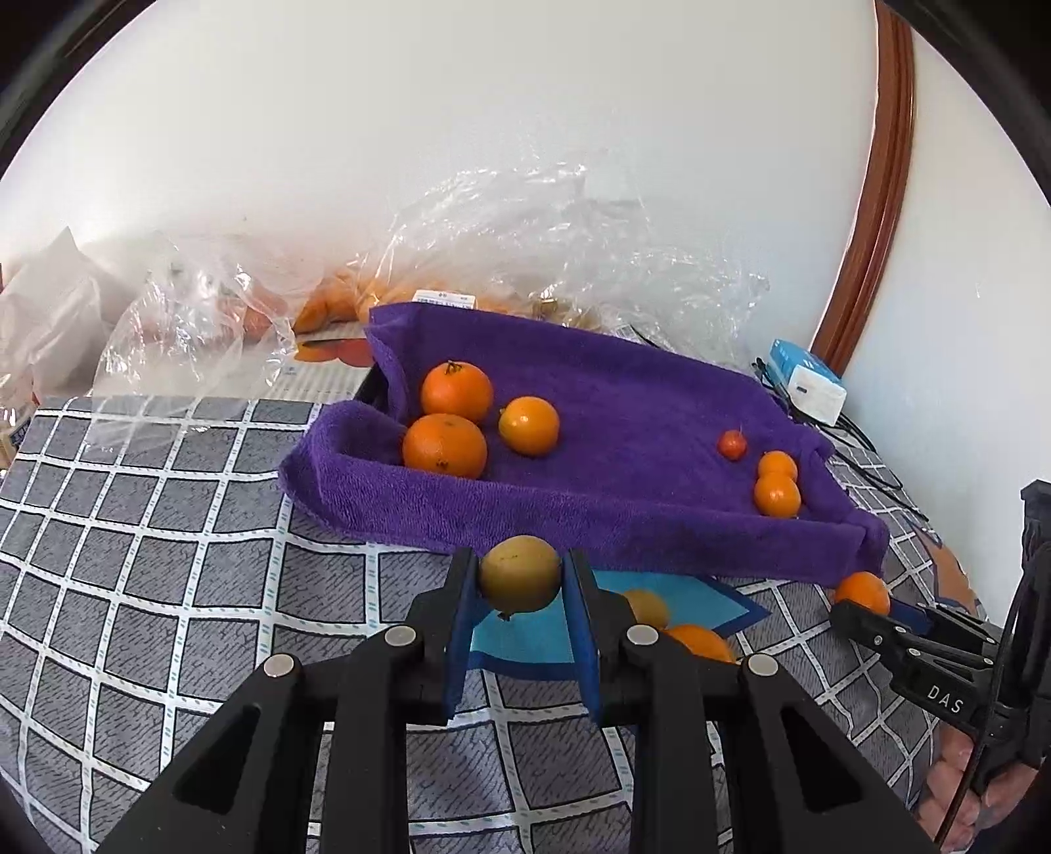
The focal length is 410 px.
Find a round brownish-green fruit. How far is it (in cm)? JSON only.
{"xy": [519, 573], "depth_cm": 11.0}
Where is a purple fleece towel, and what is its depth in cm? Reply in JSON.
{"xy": [636, 485], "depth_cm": 23.1}
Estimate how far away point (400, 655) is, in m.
0.07
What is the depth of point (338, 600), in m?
0.14
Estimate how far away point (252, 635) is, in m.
0.11
